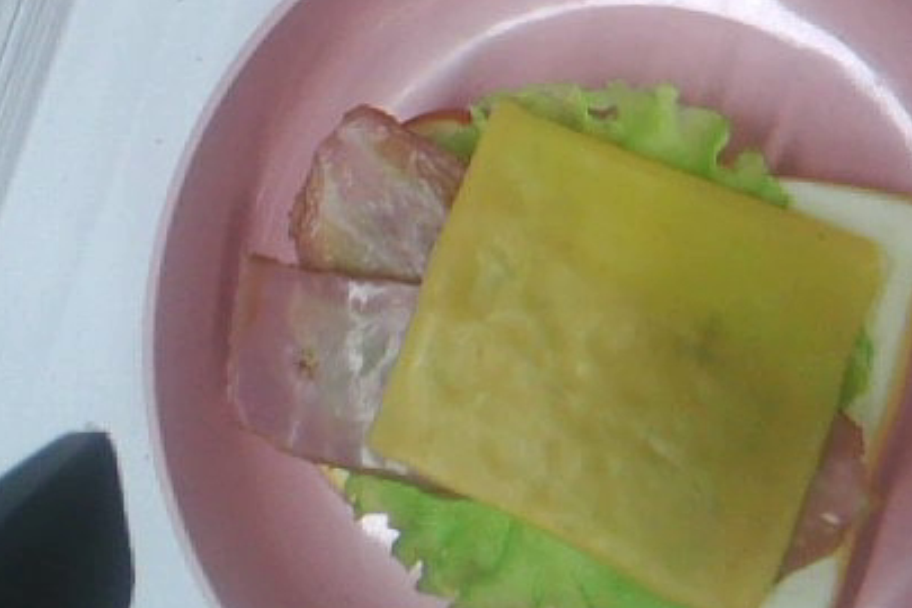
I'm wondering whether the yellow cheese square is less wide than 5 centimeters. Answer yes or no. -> No.
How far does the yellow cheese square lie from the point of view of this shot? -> Somewhere near 22.0 centimeters.
